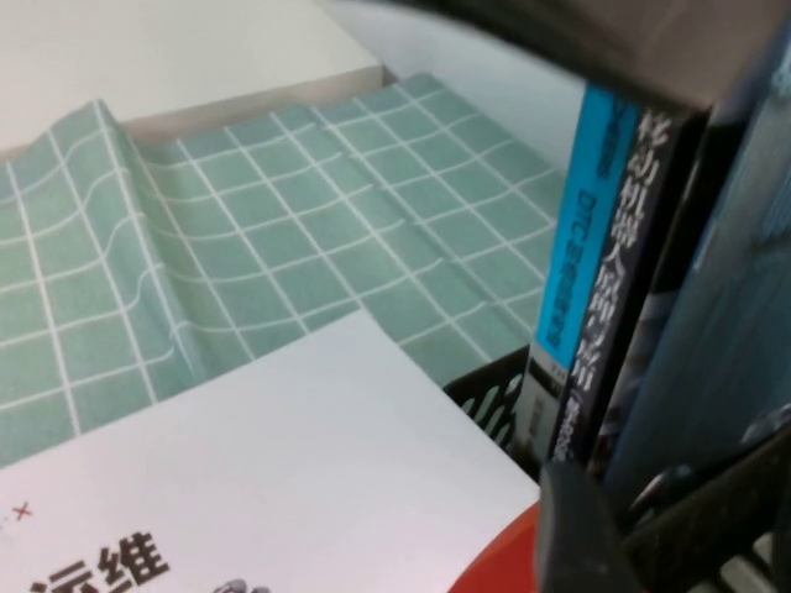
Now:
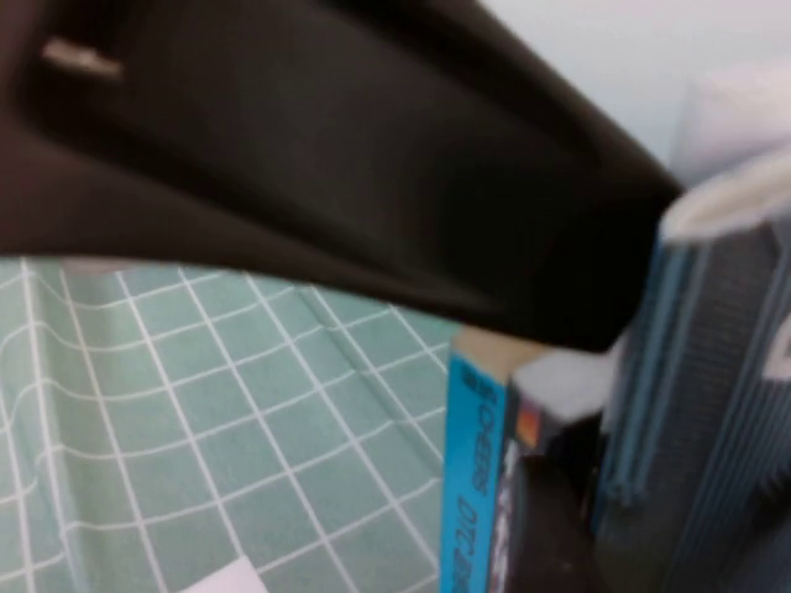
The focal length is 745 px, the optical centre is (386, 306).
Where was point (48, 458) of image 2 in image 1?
[152, 274]
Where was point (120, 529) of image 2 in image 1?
[220, 332]
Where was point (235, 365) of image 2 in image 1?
[296, 215]
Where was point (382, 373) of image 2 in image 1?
[429, 224]
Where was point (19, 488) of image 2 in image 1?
[120, 305]
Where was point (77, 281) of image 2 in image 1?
[143, 144]
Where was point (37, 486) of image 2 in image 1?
[140, 300]
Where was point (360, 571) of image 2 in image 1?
[425, 367]
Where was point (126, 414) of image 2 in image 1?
[208, 250]
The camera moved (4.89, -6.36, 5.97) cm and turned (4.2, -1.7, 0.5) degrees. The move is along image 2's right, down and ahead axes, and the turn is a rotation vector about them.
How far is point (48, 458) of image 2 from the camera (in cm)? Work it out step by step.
Same point in image 1: (152, 274)
Lens distortion: small
Corrected for the turn = (152, 274) rotated by (-4.2, 1.7, -0.5) degrees = (176, 331)
Parallax in x = 176 − 48 = 128 px
Pixels from centre = 176 − 386 = -210 px
Depth = (focal length × move right − pixels from centre × move ahead) ÷ parallax = (745 × 4.89 − (-210) × 5.97) ÷ 128 = (3643.05 − (-1253.7)) ÷ 128 = 4896.75 ÷ 128 = 38.3 cm
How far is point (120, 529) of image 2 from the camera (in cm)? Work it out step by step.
Same point in image 1: (220, 332)
Lens distortion: small
Corrected for the turn = (220, 332) rotated by (-4.2, 1.7, -0.5) degrees = (243, 388)
Parallax in y = 388 − 529 = -141 px
Pixels from centre = 388 − 306 = 82 px
Depth = (focal length × move down − pixels from centre × move ahead) ÷ parallax = (745 × (-6.36) − 82 × 5.97) ÷ (-141) = (-4738.2 − 489.54) ÷ (-141) = -5227.74 ÷ (-141) = 37.1 cm
